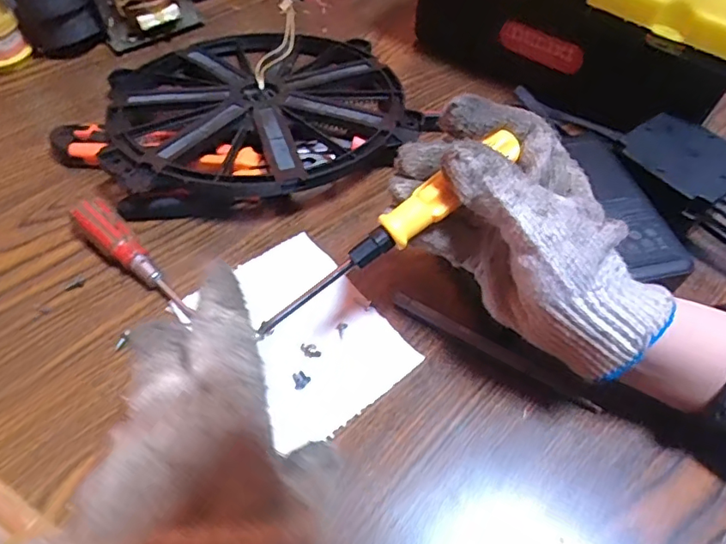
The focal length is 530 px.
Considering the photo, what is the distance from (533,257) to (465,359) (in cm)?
10.2

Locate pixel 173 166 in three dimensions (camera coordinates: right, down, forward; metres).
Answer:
(-0.132, -0.073, 0.371)

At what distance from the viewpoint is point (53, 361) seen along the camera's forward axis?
32.1 centimetres

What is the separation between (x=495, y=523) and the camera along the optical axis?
286mm

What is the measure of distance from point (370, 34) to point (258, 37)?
0.111 m

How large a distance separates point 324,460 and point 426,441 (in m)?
0.121

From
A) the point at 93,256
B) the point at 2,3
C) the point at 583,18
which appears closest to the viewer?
the point at 93,256

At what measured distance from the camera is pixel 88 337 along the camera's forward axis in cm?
33.2

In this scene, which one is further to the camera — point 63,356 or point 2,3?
point 2,3

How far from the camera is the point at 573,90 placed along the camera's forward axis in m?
0.466

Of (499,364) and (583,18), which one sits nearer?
(499,364)

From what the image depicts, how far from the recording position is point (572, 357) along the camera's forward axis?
278mm

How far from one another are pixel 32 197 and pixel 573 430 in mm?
409

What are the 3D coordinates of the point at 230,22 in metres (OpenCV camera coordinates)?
(-0.139, -0.261, 0.556)

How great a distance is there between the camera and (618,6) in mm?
385

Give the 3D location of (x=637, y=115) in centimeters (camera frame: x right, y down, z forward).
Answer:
(22.9, -13.1, 44.3)

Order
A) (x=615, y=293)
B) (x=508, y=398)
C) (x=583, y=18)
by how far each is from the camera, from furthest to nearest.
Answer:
(x=583, y=18)
(x=508, y=398)
(x=615, y=293)

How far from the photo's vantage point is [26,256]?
368mm

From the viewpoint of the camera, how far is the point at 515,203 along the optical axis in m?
0.252

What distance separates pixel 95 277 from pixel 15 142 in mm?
165

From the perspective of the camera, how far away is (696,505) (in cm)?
28.8

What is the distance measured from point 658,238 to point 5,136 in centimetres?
49.7
